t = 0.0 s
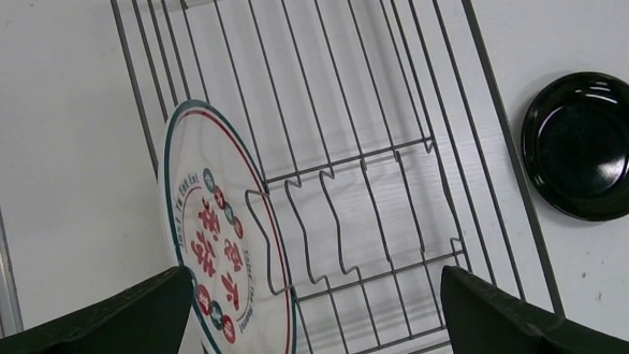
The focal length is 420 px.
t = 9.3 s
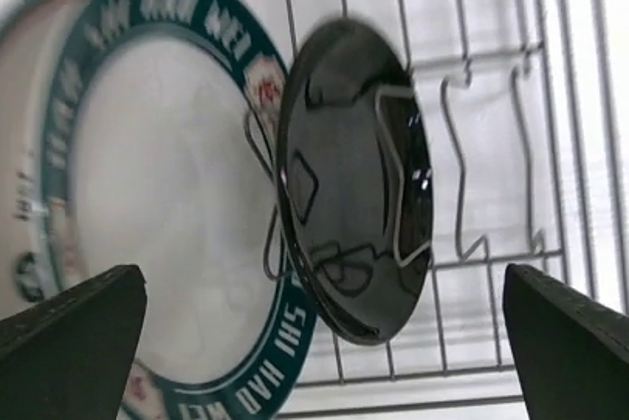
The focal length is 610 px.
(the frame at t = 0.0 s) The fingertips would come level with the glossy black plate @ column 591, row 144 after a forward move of 25.0 centimetres.
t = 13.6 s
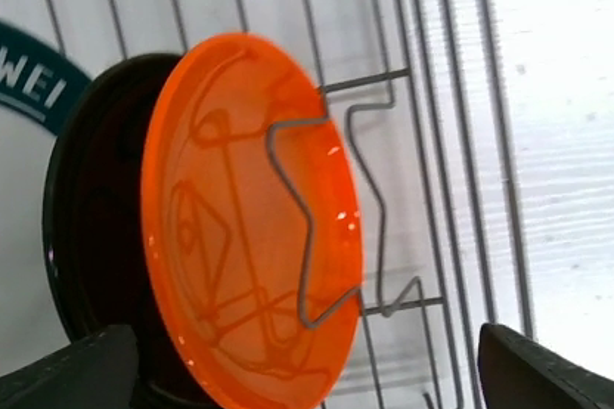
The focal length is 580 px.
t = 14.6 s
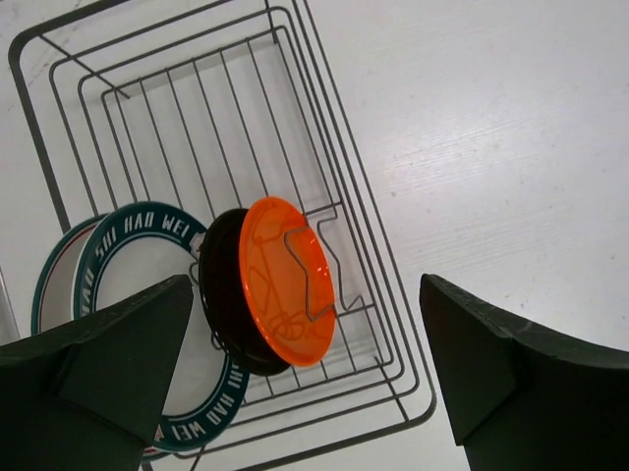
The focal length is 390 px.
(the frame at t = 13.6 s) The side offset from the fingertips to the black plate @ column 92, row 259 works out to 6.9 centimetres left.
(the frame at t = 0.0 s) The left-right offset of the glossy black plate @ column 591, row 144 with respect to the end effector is 27.3 centimetres right.
